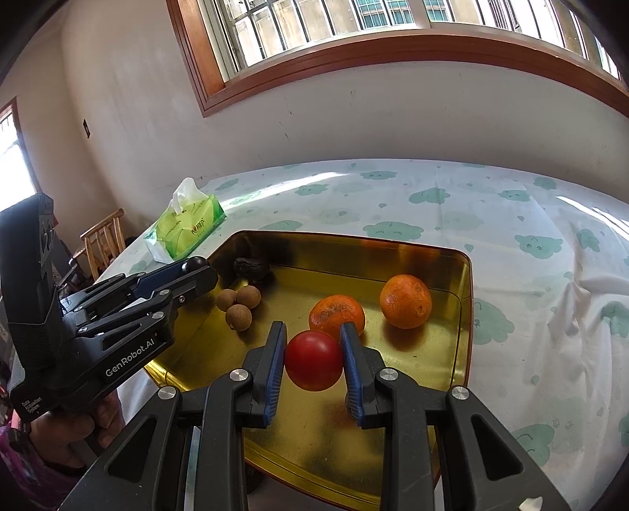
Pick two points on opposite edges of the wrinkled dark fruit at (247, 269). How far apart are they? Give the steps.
Actual size: about 3.8 cm
Opposite edges: (233, 268), (268, 272)
Size in pixels = sqrt((268 - 233)^2 + (272 - 268)^2) = 35 px
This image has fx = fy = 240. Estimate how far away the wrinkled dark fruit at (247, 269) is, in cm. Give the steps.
Depth = focal length * actual size / size in pixels = 240 * 3.8 / 35 = 26.1 cm
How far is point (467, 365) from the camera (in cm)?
9.8
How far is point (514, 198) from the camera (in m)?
0.27
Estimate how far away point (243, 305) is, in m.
0.21
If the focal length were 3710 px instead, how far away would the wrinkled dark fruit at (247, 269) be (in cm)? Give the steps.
Depth = focal length * actual size / size in pixels = 3710 * 3.8 / 35 = 402.8 cm
